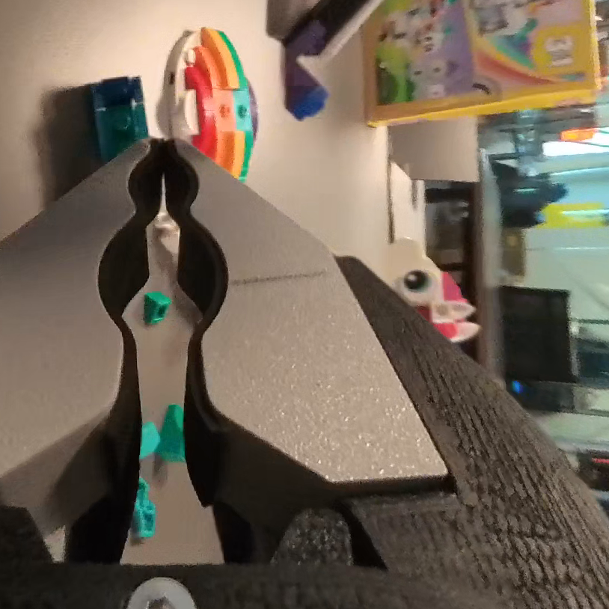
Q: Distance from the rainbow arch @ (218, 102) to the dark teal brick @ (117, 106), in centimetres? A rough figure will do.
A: 7
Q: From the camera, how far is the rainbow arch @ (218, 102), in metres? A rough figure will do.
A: 0.21
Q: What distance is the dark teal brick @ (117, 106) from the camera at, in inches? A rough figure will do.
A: 6
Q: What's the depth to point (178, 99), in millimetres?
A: 195
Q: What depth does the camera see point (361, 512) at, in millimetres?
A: 69
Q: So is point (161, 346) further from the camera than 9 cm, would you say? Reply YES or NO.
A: YES
